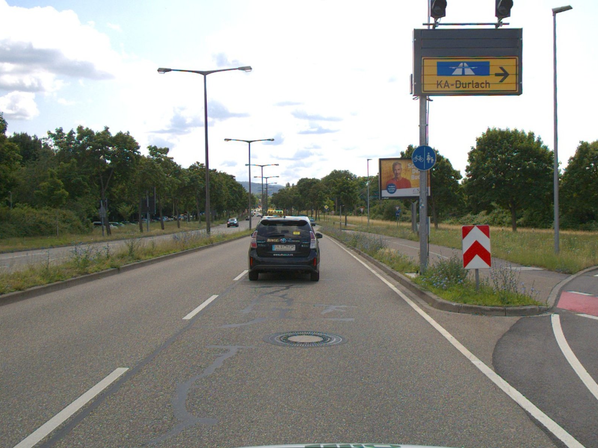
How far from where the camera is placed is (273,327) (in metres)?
8.62

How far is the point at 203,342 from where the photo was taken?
7.50 metres

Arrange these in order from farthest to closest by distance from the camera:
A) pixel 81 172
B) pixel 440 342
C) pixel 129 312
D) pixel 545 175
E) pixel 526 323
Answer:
pixel 545 175 → pixel 81 172 → pixel 129 312 → pixel 526 323 → pixel 440 342

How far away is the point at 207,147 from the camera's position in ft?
120

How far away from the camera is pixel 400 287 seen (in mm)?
13873

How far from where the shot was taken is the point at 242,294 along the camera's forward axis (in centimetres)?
1239

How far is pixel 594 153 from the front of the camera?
6202 cm

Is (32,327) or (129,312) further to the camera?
(129,312)

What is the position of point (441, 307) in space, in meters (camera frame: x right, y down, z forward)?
(2.54, 1.42, 10.64)

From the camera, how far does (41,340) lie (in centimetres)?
785

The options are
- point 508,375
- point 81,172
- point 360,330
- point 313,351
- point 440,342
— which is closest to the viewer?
point 508,375

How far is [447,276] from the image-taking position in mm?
11374

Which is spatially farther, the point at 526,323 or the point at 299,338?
the point at 526,323

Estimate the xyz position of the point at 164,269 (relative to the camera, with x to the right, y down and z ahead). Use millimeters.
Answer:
(-4161, 1346, 18805)

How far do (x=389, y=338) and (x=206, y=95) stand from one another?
30.8 metres

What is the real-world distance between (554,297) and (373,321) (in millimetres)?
5053

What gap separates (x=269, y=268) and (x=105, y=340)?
626cm

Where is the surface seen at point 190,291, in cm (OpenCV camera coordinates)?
(-230, 137, 1284)

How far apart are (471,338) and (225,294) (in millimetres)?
5885

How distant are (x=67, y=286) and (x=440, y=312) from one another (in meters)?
8.06

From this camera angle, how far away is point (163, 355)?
22.4ft

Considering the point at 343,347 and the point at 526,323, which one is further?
the point at 526,323

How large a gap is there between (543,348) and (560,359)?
0.56 m
